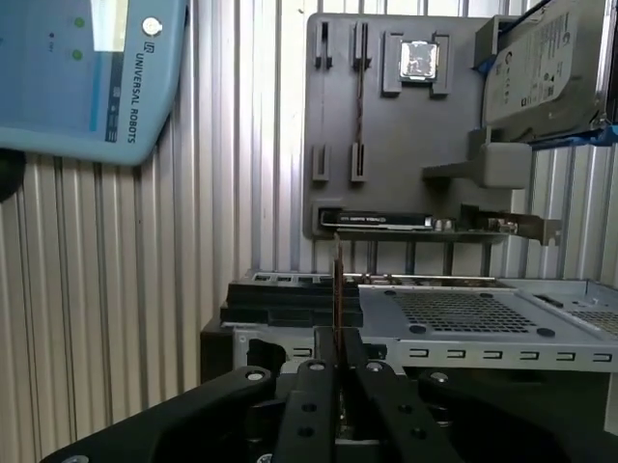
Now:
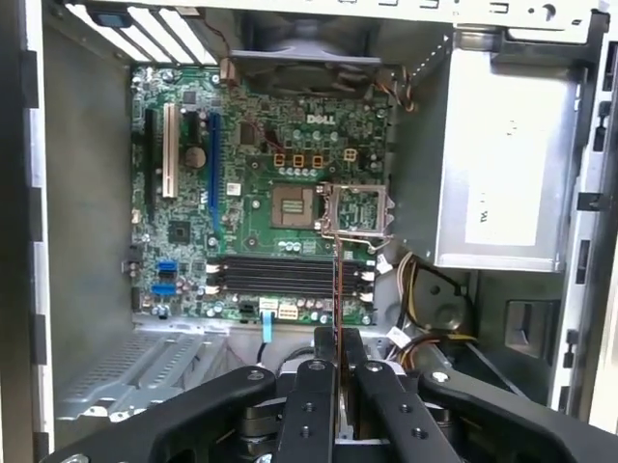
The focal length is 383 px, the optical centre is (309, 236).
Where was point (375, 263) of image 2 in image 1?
hidden
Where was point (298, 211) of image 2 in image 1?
hidden
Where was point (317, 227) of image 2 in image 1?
hidden
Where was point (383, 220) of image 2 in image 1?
hidden
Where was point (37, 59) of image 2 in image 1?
hidden
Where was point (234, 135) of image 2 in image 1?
hidden
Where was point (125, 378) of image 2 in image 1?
out of view
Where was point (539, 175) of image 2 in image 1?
out of view
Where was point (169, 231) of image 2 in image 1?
hidden
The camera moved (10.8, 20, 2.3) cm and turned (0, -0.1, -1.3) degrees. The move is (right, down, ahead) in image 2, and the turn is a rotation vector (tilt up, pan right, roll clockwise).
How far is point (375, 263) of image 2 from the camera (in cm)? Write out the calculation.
In image 1: hidden, so can't triangulate
Estimated depth: about 37.9 cm
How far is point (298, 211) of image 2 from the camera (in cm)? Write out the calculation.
In image 1: hidden, so can't triangulate
Estimated depth: about 37.3 cm
